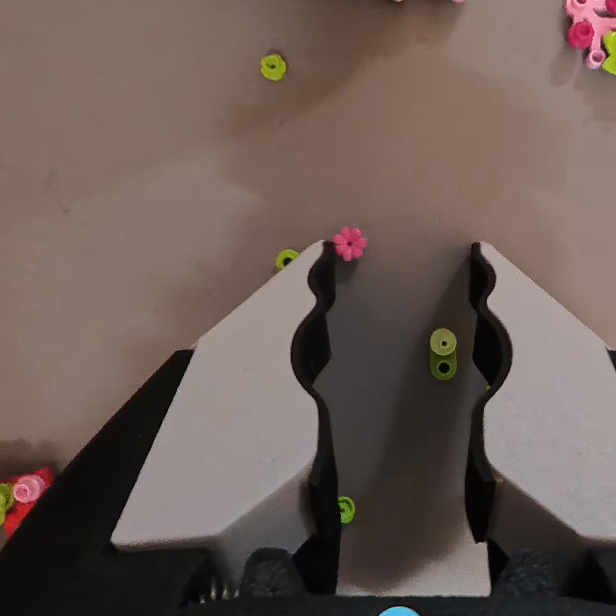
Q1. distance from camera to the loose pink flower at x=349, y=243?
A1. 6.0 inches.

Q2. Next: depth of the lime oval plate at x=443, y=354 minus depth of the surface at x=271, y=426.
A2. 2.5 inches more distance.

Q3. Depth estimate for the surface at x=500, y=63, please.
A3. I'd estimate 5.6 inches.

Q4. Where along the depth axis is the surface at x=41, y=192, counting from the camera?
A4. Roughly 6.8 inches.

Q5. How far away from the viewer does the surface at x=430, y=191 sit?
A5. 5.9 inches, roughly.

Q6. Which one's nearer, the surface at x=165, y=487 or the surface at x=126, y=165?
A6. I'd say the surface at x=165, y=487.

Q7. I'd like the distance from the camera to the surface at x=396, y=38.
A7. Roughly 5.9 inches.

